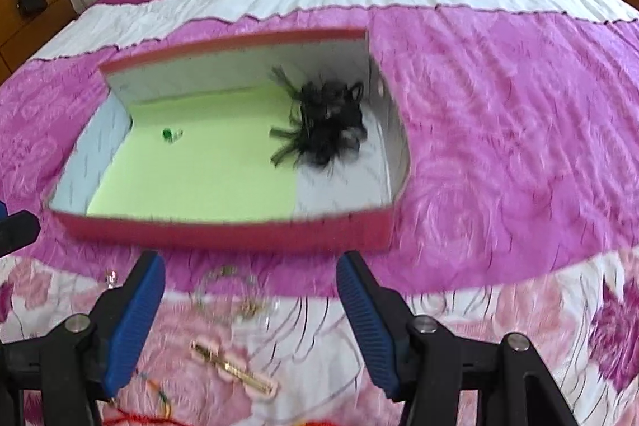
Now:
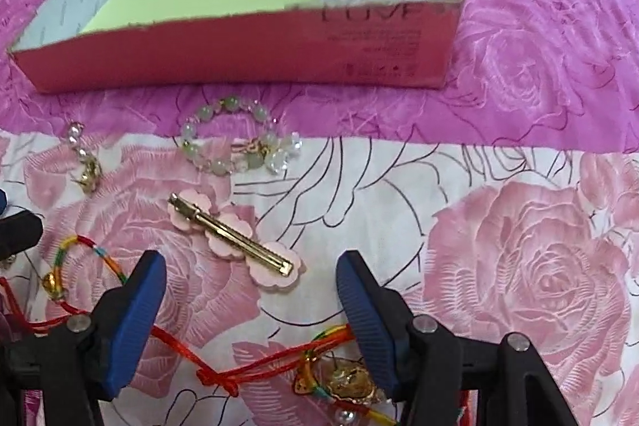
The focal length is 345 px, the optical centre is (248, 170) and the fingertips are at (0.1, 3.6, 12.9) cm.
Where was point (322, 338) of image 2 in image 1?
out of view
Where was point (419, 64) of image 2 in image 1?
[366, 240]
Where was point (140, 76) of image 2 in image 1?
[159, 242]
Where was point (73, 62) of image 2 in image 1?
[104, 229]
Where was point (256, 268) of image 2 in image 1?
[249, 388]
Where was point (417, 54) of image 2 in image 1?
[363, 235]
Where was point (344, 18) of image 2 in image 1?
[306, 226]
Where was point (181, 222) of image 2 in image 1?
[199, 357]
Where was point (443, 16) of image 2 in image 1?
[381, 216]
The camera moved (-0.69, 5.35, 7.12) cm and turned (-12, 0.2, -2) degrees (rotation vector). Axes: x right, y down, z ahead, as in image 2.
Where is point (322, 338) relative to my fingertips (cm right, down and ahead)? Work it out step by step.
Same point in image 1: out of view, so can't triangulate
Estimated depth ≈ 11.0 cm
Right of the camera ≈ 2.6 cm
Down from the camera ≈ 5.9 cm
From the fingertips = (right, down, depth) − fingertips = (2.6, 5.9, 11.0) − (0.1, 3.6, 12.9) = (2.5, 2.3, -1.9) cm
Between the fingers? maybe
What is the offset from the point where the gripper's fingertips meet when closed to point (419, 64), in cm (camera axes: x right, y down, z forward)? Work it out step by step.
Same point in image 1: (366, 240)
Lens distortion: too large to triangulate
Estimated depth ≈ 14.0 cm
Right of the camera ≈ 8.0 cm
Down from the camera ≈ -4.9 cm
From the fingertips = (right, down, depth) − fingertips = (8.0, -4.9, 14.0) − (0.1, 3.6, 12.9) = (7.9, -8.5, 1.1) cm
Between the fingers? no
